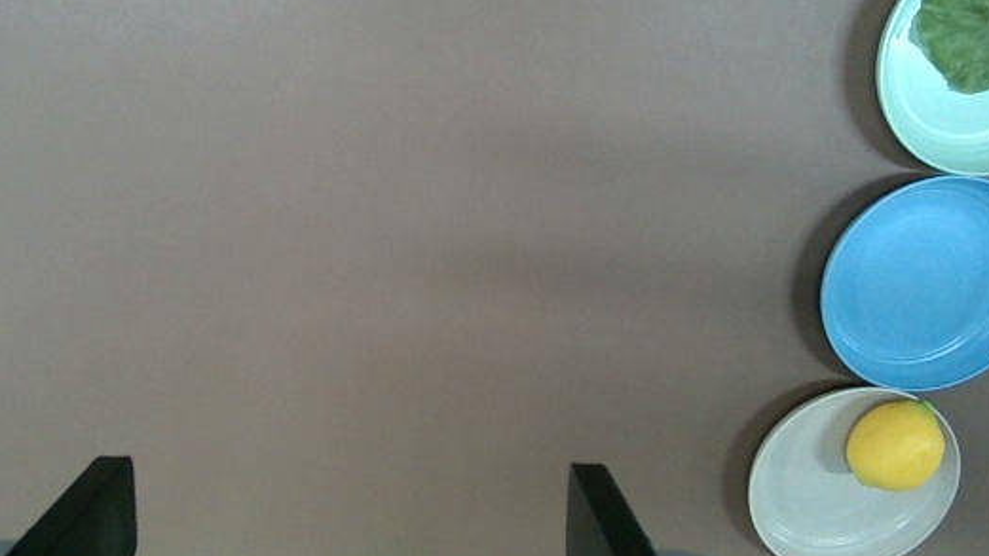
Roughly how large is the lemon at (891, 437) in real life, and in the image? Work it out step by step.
True span ≈ 7.3 cm
Edge pixels: (881, 405), (909, 488)
Span in the image = sqrt((909 - 881)^2 + (488 - 405)^2) = 88 px
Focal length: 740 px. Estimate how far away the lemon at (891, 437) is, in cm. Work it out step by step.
Distance = focal length * true span / span in the image = 740 * 7.3 / 88 = 61.4 cm
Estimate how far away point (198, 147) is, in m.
0.61
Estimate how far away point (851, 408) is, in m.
0.67
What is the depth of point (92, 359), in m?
0.65
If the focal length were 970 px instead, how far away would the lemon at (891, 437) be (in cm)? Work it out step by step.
Distance = focal length * true span / span in the image = 970 * 7.3 / 88 = 80.5 cm
